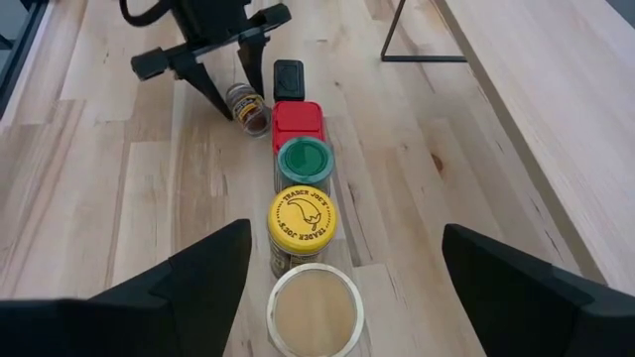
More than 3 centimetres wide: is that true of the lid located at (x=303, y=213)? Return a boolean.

true

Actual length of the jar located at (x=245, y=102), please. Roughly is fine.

7 centimetres

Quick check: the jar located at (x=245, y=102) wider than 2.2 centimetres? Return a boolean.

true

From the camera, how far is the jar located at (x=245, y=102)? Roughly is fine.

36 centimetres

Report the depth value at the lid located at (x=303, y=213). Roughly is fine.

22 centimetres

